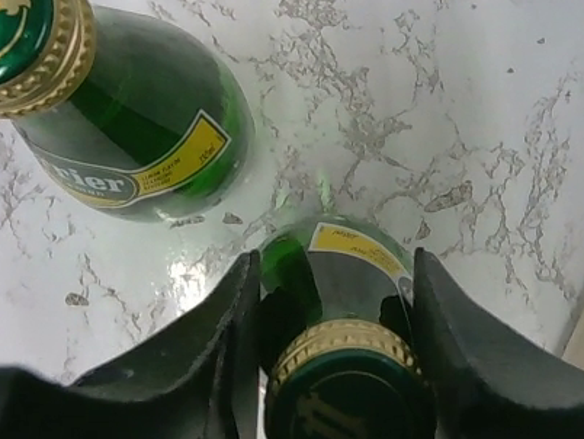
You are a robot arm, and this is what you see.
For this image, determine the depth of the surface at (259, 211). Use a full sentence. Measured from the camera, the surface at (259, 211) is 27.4 centimeters away.
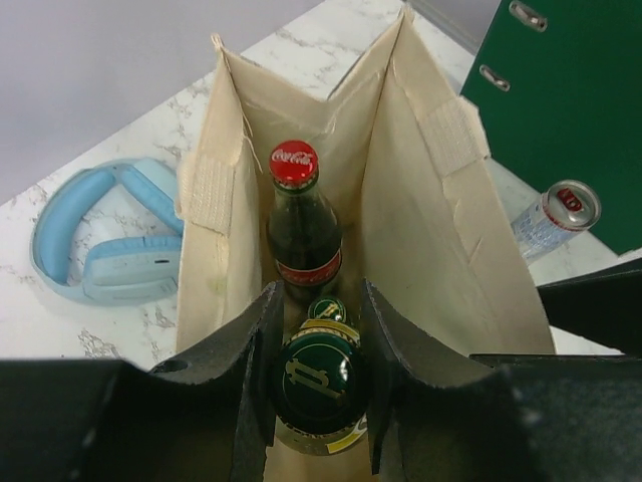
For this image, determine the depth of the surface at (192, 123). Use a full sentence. Measured from the camera, the surface at (192, 123) is 56.4 centimeters away.
